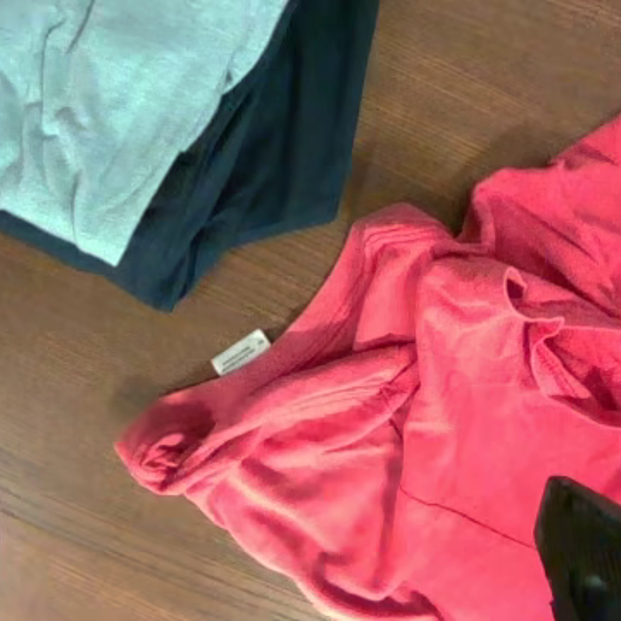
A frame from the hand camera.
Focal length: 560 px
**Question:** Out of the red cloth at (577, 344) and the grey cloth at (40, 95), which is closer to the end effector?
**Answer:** the grey cloth

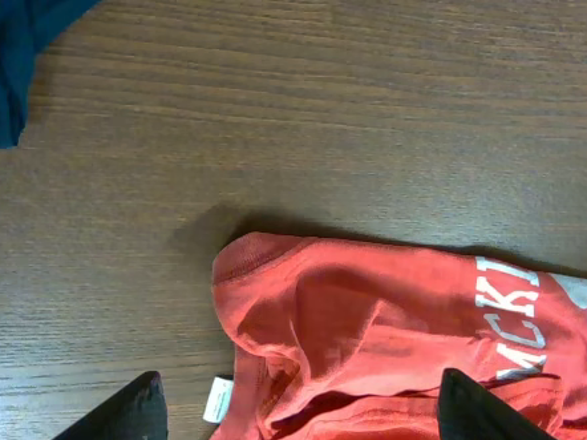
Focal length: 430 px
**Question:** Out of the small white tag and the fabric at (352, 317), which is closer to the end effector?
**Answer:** the fabric

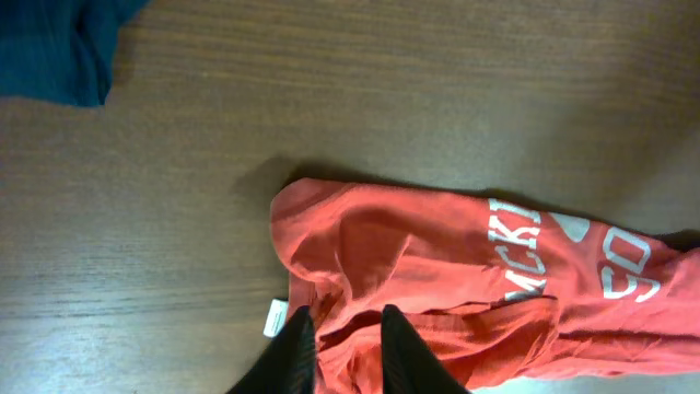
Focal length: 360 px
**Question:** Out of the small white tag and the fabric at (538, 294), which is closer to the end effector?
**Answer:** the small white tag

